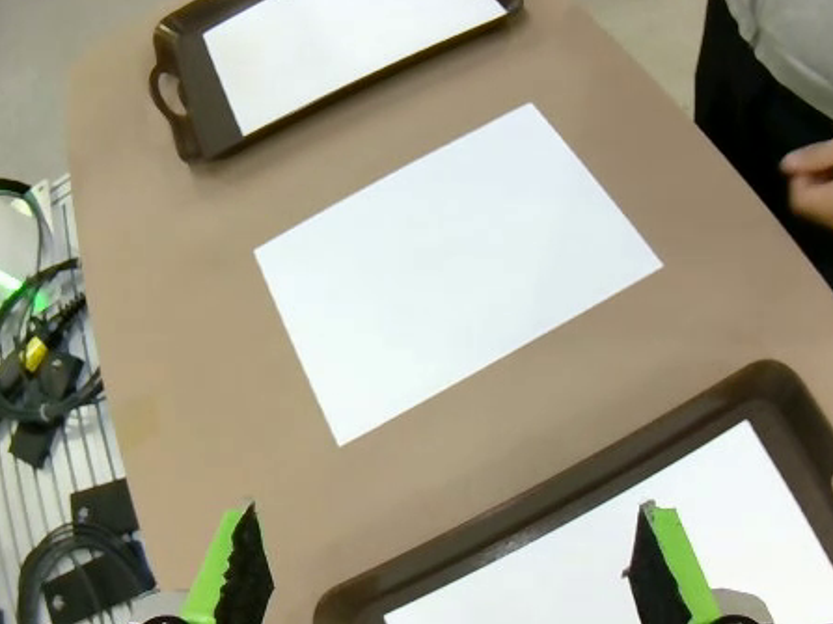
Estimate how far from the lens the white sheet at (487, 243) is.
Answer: ~49.8 centimetres
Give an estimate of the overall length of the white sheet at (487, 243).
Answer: ~26.0 centimetres
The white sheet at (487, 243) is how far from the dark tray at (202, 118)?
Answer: ~31.9 centimetres
